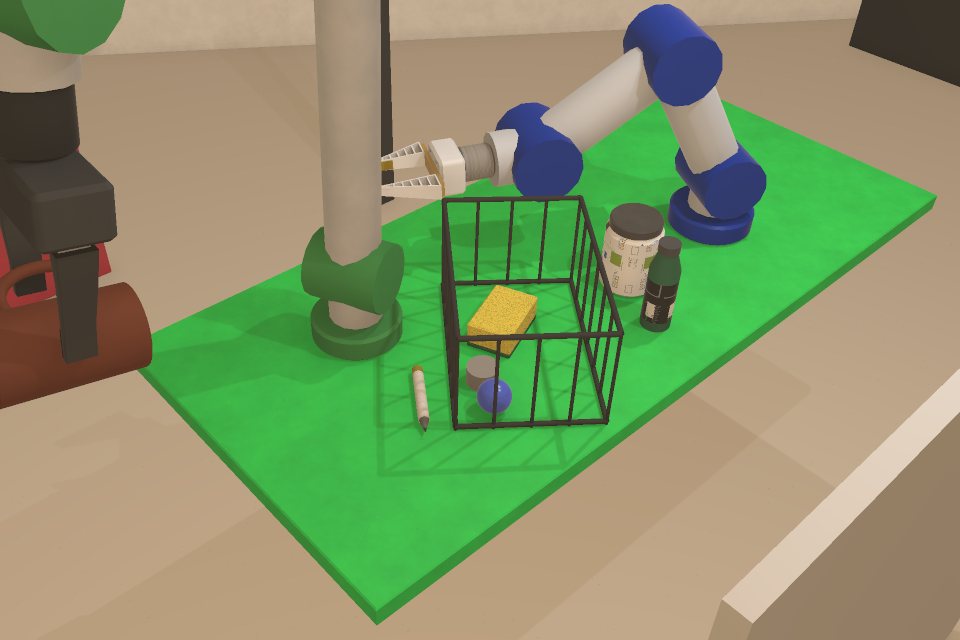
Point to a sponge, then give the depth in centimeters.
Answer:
[502,319], 126.9 centimeters

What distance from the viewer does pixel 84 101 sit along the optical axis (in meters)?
3.669

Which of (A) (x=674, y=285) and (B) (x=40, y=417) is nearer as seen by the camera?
(A) (x=674, y=285)

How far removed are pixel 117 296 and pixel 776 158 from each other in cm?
128.3

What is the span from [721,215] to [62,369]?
3.384 ft

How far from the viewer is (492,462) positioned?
1.128m

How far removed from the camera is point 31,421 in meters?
2.393

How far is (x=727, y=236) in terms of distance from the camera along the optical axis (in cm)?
146.9

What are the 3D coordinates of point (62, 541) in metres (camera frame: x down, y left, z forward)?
(0.492, 0.927, 2.122)

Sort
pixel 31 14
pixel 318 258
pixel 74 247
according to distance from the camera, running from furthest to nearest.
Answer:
pixel 318 258 > pixel 74 247 > pixel 31 14

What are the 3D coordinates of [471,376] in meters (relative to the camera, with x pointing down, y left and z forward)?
(0.071, 0.011, 1.207)

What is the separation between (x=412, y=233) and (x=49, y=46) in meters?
0.921

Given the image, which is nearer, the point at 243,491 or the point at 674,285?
the point at 674,285

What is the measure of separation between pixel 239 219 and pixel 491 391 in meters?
2.135

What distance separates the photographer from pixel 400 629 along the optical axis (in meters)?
1.983

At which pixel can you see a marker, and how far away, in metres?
(420, 396), 1.188 metres

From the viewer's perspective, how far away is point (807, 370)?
103.72 inches

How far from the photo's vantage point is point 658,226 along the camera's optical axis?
1.313 meters

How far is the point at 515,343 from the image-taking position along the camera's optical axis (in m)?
1.272
